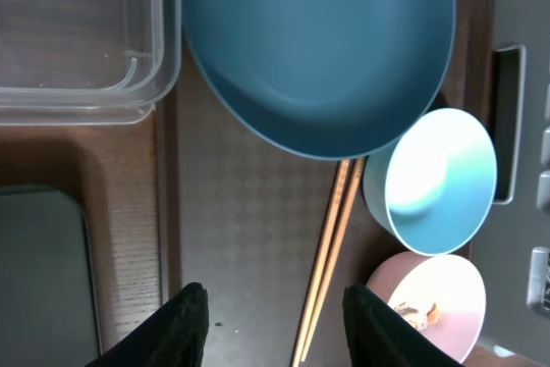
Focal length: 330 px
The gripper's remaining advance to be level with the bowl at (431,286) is 0.173 m.
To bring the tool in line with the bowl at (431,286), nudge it right.
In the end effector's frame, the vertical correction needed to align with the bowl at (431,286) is 0.158 m down.
